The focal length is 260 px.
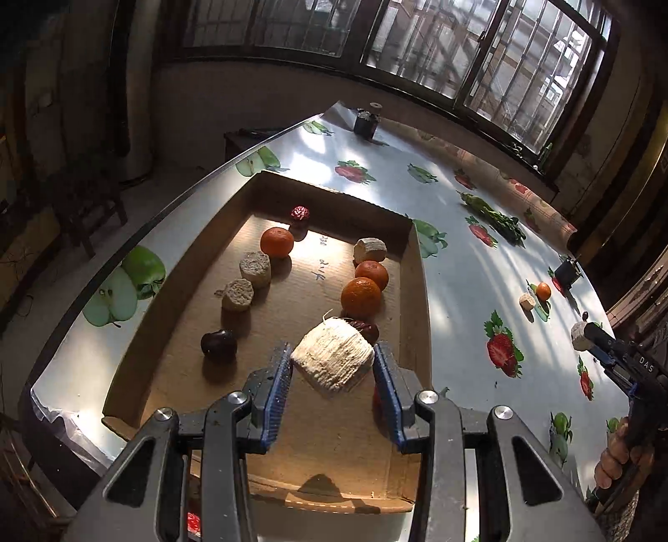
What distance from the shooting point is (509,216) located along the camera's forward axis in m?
0.56

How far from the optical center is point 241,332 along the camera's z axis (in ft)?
0.63

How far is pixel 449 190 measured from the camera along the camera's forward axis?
1.668 feet

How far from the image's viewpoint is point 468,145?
105.0cm

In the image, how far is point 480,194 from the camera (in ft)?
1.88

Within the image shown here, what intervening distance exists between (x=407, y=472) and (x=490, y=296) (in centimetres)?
26.9

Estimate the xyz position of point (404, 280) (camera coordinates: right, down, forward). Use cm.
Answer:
(7.7, -0.1, 27.0)

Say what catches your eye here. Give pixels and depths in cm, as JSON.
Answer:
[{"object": "cardboard box", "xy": [411, 271], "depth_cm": 26.3}, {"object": "dark plum", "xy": [218, 344], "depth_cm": 16.1}, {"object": "small dark pot", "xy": [366, 121], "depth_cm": 54.8}]

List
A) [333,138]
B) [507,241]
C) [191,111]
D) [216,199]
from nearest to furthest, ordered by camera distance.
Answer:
[216,199]
[507,241]
[333,138]
[191,111]

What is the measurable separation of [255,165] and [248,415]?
1.120 ft

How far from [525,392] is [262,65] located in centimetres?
162.2

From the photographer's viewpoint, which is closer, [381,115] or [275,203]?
[275,203]

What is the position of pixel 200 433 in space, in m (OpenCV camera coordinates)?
(-0.041, 0.047, 0.062)

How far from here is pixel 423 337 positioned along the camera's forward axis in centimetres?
20.1

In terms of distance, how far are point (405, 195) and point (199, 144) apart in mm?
1605

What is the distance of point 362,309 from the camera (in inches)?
8.34

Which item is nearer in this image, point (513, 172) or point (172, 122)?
point (513, 172)

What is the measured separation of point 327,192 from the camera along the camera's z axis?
291mm
